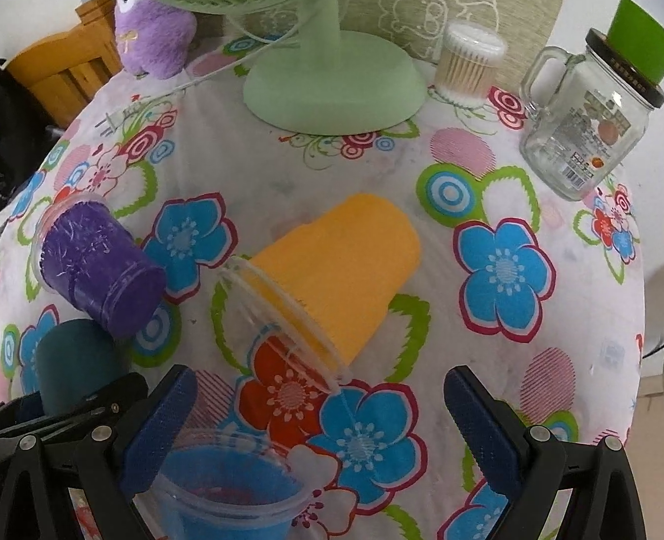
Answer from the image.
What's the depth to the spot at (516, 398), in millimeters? 153 millimeters.
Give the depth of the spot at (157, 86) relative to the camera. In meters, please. 0.279 meters.
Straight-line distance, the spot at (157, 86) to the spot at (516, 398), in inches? 18.5 inches.
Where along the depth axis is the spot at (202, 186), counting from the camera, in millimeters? 213 millimeters.
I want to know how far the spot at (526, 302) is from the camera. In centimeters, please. 17.5 centimeters.
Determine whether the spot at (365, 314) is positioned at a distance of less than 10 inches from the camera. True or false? True.
